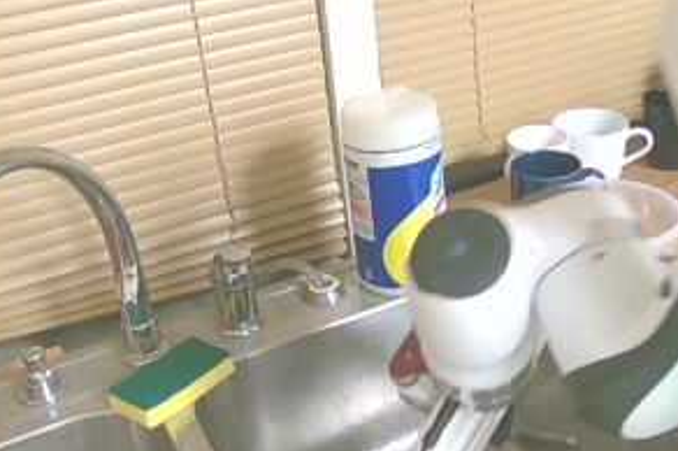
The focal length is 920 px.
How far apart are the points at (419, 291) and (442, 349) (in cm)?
5.4
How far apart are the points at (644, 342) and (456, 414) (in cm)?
19.5
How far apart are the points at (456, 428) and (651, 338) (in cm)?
21.2
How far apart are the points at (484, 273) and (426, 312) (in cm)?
5.5
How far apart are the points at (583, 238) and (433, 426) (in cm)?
20.5
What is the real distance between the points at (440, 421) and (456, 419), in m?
0.020
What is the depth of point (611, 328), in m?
0.591
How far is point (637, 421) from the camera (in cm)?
58.7
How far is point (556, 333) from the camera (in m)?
0.629
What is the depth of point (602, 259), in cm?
62.1
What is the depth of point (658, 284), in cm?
61.3
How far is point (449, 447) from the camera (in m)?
0.705
